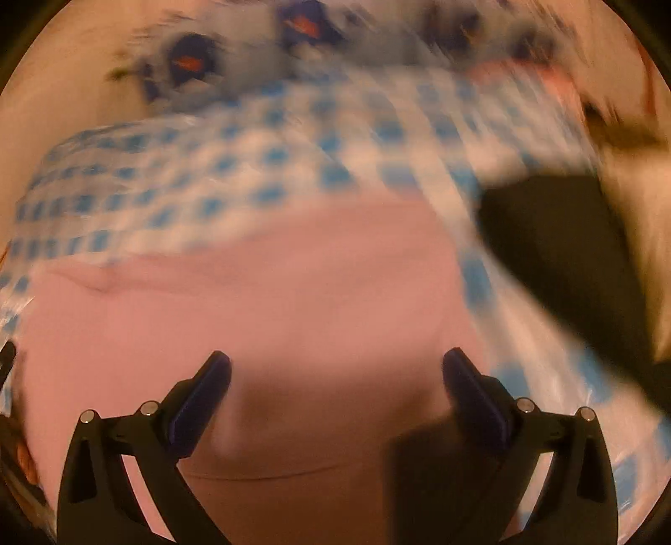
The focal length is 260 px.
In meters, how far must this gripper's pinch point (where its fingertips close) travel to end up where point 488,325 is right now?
0.125

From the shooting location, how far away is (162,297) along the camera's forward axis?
211 millimetres

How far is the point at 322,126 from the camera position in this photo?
0.428 metres

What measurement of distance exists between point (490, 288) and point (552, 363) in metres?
0.085

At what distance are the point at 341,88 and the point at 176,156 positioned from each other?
0.410 m

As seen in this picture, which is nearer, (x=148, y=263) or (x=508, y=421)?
(x=508, y=421)

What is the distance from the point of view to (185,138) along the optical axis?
0.499 meters

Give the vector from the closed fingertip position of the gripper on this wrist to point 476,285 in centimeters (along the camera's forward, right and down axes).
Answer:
(7.0, 11.8, -3.2)

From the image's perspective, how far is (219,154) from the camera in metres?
0.447

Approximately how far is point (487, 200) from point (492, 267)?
0.200 feet

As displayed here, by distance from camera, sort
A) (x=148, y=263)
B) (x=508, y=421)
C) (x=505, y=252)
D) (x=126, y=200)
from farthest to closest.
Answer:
(x=126, y=200) → (x=148, y=263) → (x=505, y=252) → (x=508, y=421)

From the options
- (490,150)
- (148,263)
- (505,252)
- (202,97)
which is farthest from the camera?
(202,97)

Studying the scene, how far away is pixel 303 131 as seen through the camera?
17.11 inches

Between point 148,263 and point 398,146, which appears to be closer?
point 148,263

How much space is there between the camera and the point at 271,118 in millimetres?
456

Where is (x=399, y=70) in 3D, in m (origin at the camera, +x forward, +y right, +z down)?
(0.499, 0.164, -0.551)

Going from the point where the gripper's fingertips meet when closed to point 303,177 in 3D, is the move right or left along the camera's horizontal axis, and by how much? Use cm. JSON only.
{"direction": "left", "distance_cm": 5.2}

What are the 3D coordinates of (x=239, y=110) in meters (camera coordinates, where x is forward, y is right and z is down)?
(0.478, -0.225, -0.396)

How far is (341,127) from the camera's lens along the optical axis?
1.361 ft

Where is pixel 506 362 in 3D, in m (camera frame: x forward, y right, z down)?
(0.151, 0.122, 0.059)

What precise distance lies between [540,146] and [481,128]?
15.5 centimetres

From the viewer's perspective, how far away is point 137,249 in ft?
1.152

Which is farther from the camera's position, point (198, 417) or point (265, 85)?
point (265, 85)

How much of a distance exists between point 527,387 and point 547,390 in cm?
1.8

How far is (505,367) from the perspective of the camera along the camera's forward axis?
0.149m

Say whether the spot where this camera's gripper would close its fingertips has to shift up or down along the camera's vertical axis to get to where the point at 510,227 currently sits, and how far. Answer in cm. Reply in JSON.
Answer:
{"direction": "up", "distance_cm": 8.2}

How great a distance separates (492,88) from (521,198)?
61.2 centimetres
